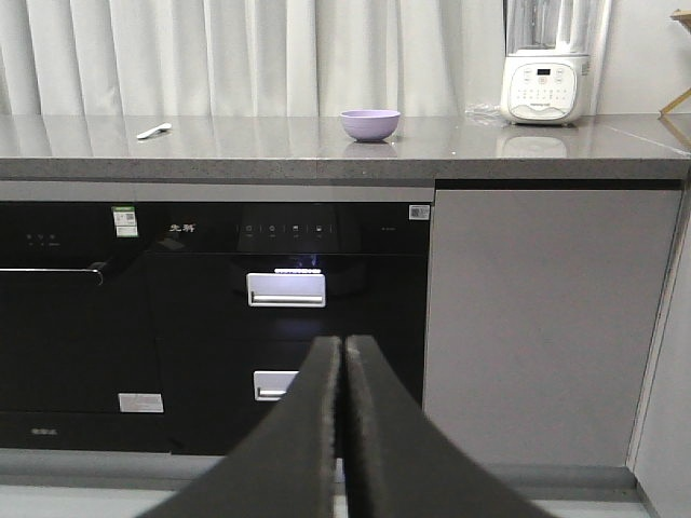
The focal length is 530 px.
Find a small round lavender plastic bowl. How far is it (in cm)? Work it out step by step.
Position in the image: (365, 124)
Edge pixels: (343, 125), (396, 125)
Size in the image = 396 - 343 = 53 px
Actual size ≈ 11.3 cm
Depth = focal length × actual size / size in the image = 530 × 11.3 / 53 = 113.0 cm
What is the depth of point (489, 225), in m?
1.038
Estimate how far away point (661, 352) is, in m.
1.076
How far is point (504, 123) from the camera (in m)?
1.402
